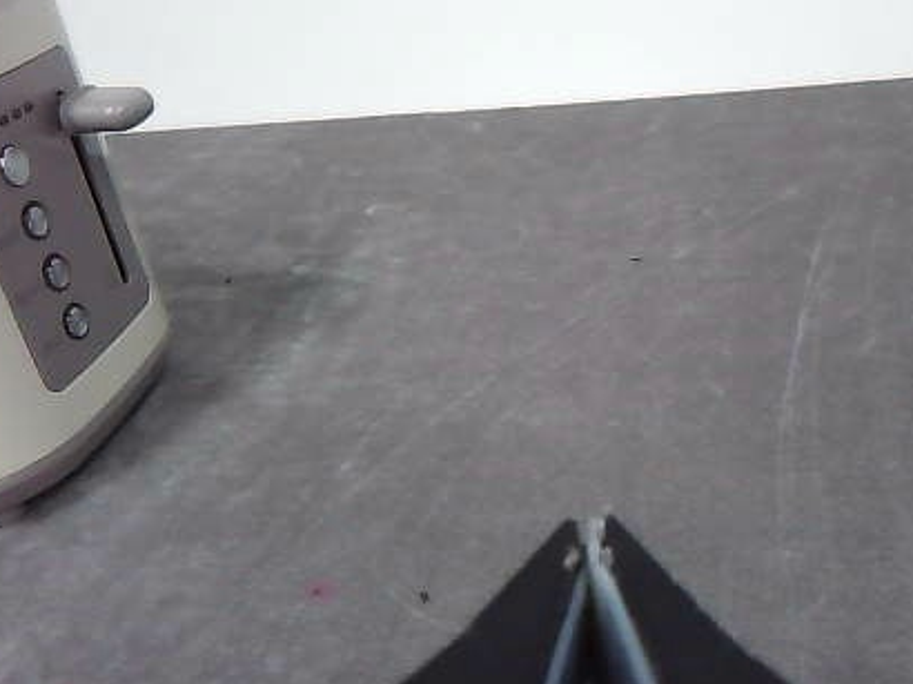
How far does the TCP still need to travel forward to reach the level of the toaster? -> The toaster is 22.9 centimetres ahead.
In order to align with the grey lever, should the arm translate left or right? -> Should be left.
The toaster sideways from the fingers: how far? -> It comes to 20.1 centimetres to the left.
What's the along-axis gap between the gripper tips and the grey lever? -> About 27.3 centimetres, forward only.
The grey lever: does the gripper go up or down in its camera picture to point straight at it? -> Up, in its own frame.
